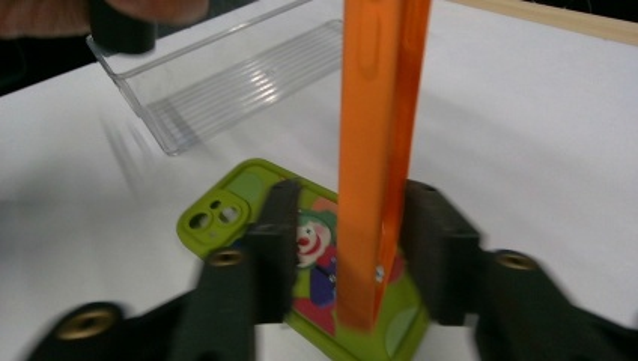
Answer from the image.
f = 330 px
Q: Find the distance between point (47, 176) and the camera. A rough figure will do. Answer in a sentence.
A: Seen from the camera, point (47, 176) lies at a depth of 27cm.
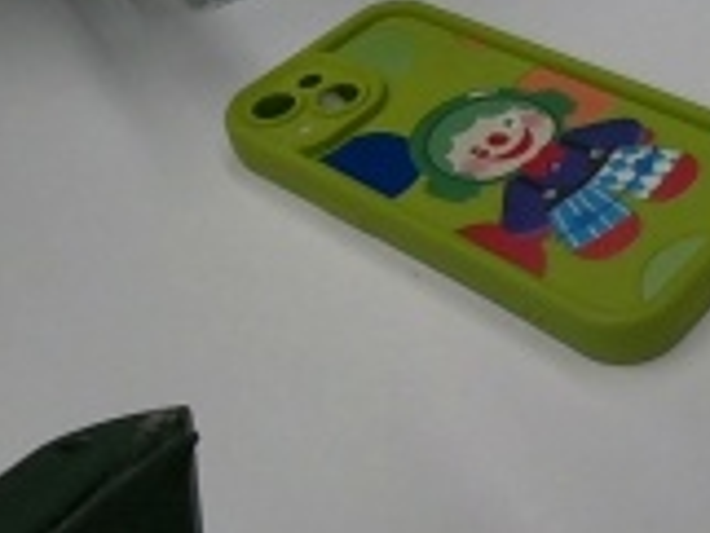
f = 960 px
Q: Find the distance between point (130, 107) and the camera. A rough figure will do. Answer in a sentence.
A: Seen from the camera, point (130, 107) lies at a depth of 33cm.
